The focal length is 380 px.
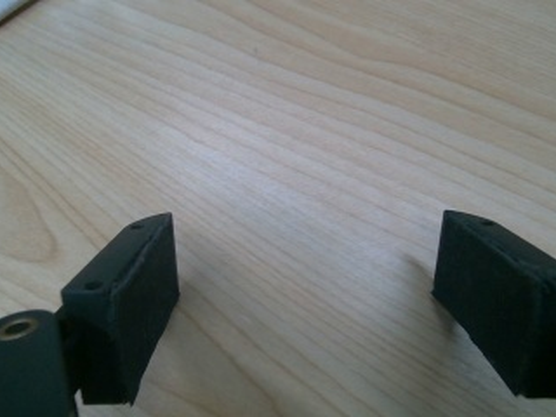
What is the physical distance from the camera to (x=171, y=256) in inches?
3.28

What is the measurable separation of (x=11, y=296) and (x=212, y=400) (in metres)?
0.06

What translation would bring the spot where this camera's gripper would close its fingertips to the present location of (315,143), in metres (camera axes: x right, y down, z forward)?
(0.005, -0.029, 0.016)

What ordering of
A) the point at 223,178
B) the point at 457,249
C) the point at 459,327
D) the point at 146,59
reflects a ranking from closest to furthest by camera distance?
the point at 457,249
the point at 459,327
the point at 223,178
the point at 146,59

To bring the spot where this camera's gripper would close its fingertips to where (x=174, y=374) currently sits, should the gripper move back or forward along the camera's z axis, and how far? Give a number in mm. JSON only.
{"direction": "back", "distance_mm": 18}

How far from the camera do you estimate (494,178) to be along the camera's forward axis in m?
0.12

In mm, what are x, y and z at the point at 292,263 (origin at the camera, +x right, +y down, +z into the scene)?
(4, 16, 109)

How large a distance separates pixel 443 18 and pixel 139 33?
0.419 ft

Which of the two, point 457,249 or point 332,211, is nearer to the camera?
point 457,249

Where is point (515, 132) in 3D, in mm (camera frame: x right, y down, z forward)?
(83, -26, 132)

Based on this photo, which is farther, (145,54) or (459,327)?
(145,54)

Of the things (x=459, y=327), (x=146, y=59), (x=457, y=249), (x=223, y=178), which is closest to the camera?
(x=457, y=249)

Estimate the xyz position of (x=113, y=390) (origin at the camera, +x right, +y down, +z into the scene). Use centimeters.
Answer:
(-2.7, 3.0, 6.1)

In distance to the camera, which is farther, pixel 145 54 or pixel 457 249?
pixel 145 54

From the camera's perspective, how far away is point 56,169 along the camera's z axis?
0.404 ft

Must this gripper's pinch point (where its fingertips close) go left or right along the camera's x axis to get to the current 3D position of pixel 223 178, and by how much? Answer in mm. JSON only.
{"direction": "left", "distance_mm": 26}

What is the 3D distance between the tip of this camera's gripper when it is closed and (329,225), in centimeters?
0.8

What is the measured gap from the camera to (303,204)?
0.386 feet

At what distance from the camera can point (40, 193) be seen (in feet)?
0.39

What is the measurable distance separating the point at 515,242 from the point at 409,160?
0.192 ft

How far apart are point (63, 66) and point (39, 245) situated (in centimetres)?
7.6

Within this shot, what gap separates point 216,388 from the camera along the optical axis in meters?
0.09

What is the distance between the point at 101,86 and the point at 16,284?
0.08m

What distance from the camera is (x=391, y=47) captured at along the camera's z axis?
151 millimetres

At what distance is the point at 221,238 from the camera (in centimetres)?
11.2

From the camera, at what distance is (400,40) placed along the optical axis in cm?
15.3

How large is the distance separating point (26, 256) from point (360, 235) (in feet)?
0.32
